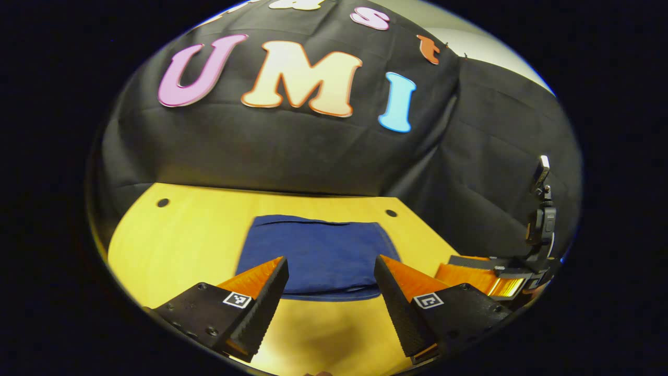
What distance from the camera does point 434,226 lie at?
70.3 cm

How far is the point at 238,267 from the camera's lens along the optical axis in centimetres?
26.4

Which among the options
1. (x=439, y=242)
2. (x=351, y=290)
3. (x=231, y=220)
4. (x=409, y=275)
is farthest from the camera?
(x=439, y=242)

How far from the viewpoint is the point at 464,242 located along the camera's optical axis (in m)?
0.551

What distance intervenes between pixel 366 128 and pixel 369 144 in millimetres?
68

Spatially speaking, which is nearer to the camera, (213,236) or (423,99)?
(213,236)

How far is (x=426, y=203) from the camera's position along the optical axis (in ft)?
2.442

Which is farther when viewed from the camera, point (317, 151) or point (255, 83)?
point (317, 151)

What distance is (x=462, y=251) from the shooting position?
54.9 centimetres

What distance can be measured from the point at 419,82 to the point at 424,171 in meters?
0.457

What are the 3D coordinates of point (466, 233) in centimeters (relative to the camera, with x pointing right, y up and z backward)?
(58.8, -21.1, -55.1)

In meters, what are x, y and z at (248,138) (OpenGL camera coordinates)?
(-0.254, 0.181, -0.425)

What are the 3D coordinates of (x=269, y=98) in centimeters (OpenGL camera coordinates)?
(-18.2, 29.7, -37.7)

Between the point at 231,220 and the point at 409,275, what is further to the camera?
the point at 231,220

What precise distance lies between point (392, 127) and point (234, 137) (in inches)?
21.10

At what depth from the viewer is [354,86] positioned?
1.400 feet

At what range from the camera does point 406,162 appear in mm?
656

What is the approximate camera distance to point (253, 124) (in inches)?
15.97

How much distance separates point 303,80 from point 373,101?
24.2 cm

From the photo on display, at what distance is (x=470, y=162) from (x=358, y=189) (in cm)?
53.1

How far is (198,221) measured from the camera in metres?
0.344

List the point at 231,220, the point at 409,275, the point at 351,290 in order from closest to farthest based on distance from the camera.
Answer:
the point at 409,275 → the point at 351,290 → the point at 231,220

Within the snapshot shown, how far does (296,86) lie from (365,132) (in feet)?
0.933
